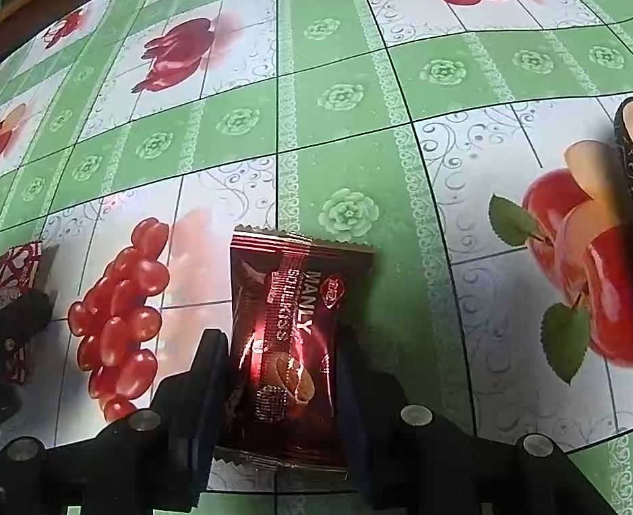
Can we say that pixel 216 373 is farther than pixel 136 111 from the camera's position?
No

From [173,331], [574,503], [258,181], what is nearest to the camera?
[574,503]

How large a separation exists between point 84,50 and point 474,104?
35.6cm

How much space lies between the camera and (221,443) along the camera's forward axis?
106 millimetres

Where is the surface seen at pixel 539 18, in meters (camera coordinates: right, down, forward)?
(0.132, -0.133, 0.184)

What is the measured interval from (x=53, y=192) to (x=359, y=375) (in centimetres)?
21.7

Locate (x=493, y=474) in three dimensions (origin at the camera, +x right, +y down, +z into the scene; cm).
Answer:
(3.6, 4.4, 7.0)

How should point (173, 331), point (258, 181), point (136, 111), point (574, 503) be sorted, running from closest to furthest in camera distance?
point (574, 503) → point (173, 331) → point (258, 181) → point (136, 111)

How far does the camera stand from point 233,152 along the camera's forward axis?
7.34 inches

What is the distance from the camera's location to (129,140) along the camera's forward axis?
0.702ft

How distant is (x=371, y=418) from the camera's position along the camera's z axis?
0.275 ft

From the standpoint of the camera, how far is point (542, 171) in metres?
0.141

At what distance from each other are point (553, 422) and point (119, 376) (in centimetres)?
15.2

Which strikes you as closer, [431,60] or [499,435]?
[499,435]

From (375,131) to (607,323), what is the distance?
12.0 centimetres

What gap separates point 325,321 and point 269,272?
0.023 meters

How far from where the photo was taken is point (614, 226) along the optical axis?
12.3cm

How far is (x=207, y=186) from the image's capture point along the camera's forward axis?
0.180 metres

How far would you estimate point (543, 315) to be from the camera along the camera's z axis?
0.117m

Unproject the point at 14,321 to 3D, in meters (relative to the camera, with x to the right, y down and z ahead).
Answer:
(-0.124, 0.029, 0.138)

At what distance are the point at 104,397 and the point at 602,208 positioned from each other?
0.202 metres

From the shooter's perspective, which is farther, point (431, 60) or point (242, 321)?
point (431, 60)

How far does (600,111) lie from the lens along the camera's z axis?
0.479 feet
